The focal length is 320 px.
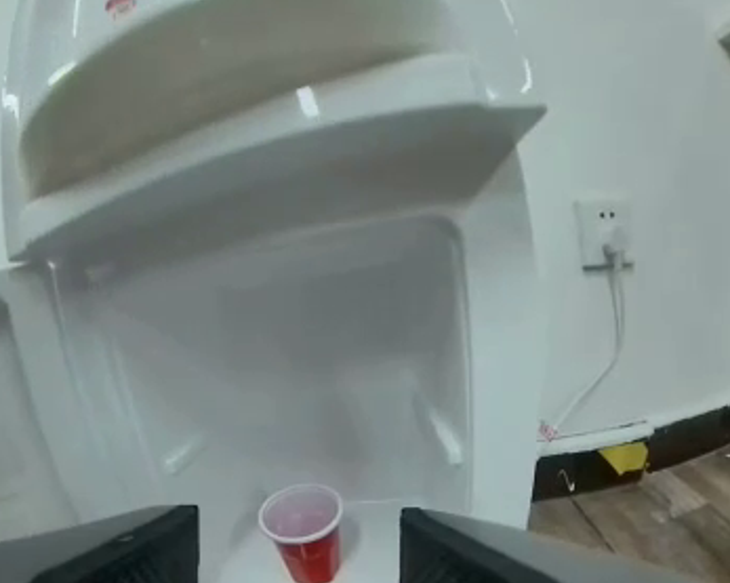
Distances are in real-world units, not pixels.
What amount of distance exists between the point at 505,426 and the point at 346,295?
0.635ft

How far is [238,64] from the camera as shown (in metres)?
0.10

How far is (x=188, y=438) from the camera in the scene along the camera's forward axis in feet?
0.74

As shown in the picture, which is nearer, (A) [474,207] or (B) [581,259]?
(A) [474,207]

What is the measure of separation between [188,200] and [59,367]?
0.14 metres

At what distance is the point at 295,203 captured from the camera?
160mm

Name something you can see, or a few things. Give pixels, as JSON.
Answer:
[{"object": "red cup", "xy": [308, 539]}]

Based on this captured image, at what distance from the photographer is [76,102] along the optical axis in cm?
9.5

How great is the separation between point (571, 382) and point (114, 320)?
531 millimetres

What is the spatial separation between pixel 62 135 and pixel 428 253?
0.19 meters

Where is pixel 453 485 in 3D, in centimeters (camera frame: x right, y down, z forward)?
(6.9, 13.6, 20.4)

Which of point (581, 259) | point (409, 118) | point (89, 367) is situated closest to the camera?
point (409, 118)

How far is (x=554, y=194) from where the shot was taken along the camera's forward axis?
0.40 meters

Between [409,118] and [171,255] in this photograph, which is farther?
[171,255]

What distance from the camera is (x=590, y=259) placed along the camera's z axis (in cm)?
40.6

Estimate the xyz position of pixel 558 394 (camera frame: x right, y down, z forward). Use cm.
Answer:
(27.9, 13.4, 41.3)

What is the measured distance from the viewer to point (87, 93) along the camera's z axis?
0.09 m

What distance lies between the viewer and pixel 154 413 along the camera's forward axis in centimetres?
19.6
